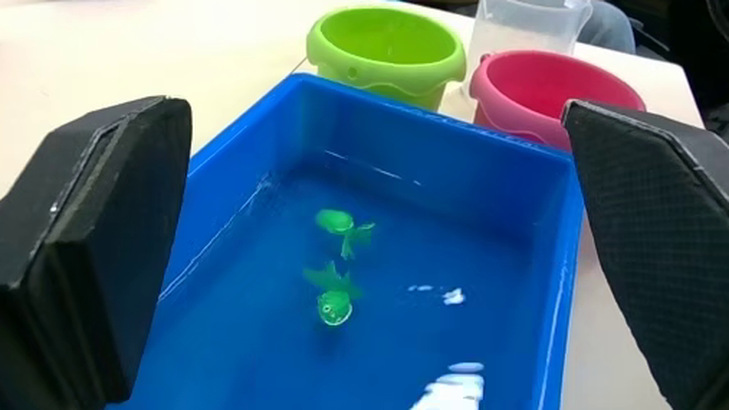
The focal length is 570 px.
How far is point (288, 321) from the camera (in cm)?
28.9
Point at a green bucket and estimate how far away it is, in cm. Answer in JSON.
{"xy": [394, 71], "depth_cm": 37.1}
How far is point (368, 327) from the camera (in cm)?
29.0
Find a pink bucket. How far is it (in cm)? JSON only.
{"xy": [522, 89], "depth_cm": 42.8}
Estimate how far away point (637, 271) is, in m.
0.077
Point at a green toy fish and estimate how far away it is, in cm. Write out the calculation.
Pixel: (337, 222)
Edges: (318, 225), (362, 243)
Size in pixels = √((362 − 318)² + (243 − 225)²) = 48 px
Real size ≈ 3.0 cm
Distance = focal length × real size / size in pixels = 570 × 3.0 / 48 = 35.6 cm
